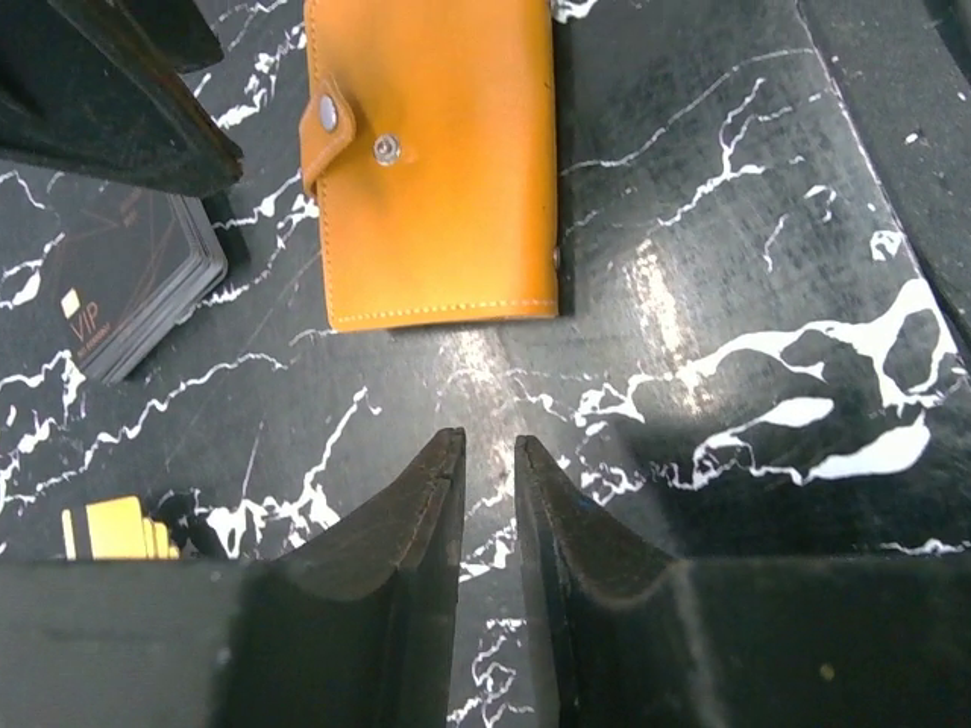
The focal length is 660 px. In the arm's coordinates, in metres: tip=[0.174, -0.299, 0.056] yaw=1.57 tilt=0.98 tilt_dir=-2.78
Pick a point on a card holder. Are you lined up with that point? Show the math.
Card holder: at (425, 128)
Going straight down, the gripper lands at: (557, 434)
Error right in the picture ≈ -0.031 m
Error up in the picture ≈ 0.086 m
Picture right, in the arm's axes = (cos(yaw), sin(yaw)) = (cos(1.57), sin(1.57)) = (0.001, 1.000)
Picture up, in the arm's axes = (-sin(yaw), cos(yaw)) = (-1.000, 0.001)
Move = error right · picture right + error up · picture up = -0.031 · (0.001, 1.000) + 0.086 · (-1.000, 0.001) = (-0.086, -0.031) m
New position = tip + move = (0.174, -0.299) + (-0.086, -0.031) = (0.088, -0.330) m
Distance to move = √((-0.086)² + (-0.031)²) = 0.091 m
Lined up (within 0.02 m)? 0.091 ≥ 0.02, so no
